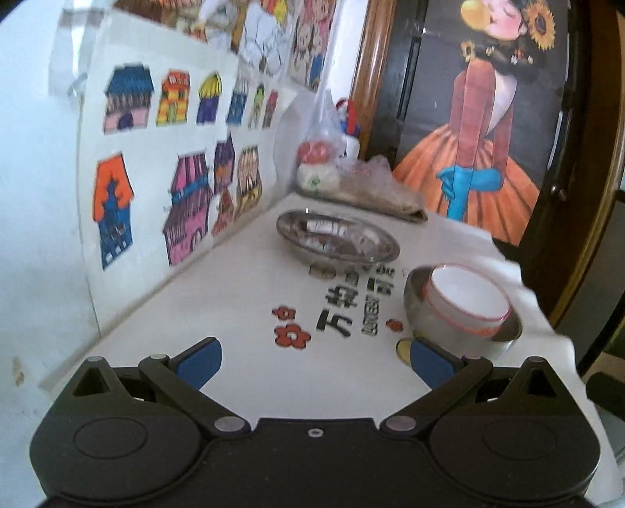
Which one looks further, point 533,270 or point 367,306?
point 533,270

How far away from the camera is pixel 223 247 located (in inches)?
13.84

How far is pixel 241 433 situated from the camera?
5.5 centimetres

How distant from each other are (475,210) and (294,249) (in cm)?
89.1

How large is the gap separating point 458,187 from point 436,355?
3.350 feet

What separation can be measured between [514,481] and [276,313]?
243 millimetres

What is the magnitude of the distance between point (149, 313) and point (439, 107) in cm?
102.2

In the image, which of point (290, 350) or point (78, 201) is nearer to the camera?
point (78, 201)

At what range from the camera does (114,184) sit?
0.540ft

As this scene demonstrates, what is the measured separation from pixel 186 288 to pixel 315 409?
170 millimetres

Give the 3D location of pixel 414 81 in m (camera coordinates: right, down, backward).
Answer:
(0.338, -0.642, -0.801)

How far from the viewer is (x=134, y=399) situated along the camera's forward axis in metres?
0.060

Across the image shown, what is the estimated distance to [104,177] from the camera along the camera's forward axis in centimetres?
15.2

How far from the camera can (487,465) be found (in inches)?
1.57

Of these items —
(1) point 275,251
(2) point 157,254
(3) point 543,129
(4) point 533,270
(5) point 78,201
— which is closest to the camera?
(5) point 78,201

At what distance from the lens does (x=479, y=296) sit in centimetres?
24.1

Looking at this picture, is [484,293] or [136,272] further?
[484,293]

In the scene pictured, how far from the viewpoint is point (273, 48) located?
320 millimetres

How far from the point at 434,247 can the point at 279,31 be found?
0.446 metres

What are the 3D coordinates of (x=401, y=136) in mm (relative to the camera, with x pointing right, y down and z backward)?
(300, -463, -906)

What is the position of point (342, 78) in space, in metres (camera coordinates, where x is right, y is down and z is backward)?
(0.075, -0.518, -0.666)

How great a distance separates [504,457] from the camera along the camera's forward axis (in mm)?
41

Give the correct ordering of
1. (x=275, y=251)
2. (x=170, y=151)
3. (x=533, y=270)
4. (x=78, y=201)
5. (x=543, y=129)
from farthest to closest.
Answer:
(x=533, y=270)
(x=543, y=129)
(x=275, y=251)
(x=170, y=151)
(x=78, y=201)
